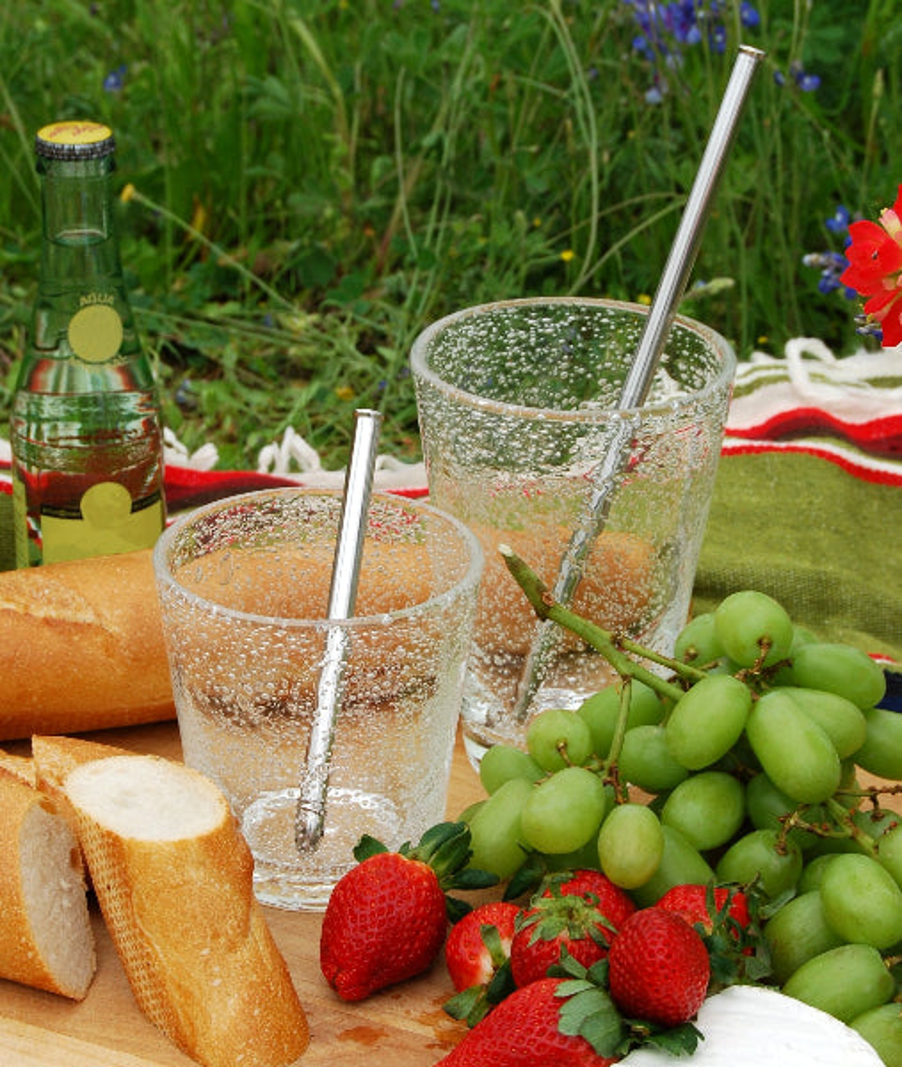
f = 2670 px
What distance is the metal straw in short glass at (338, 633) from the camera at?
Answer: 28 in.
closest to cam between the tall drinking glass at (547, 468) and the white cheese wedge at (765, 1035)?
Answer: The white cheese wedge.
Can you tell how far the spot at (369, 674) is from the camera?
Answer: 29 in.
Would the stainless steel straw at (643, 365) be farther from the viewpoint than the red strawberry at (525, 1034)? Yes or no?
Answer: Yes.
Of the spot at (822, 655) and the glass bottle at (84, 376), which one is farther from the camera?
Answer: The glass bottle at (84, 376).
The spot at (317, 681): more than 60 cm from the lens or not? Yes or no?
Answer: Yes.
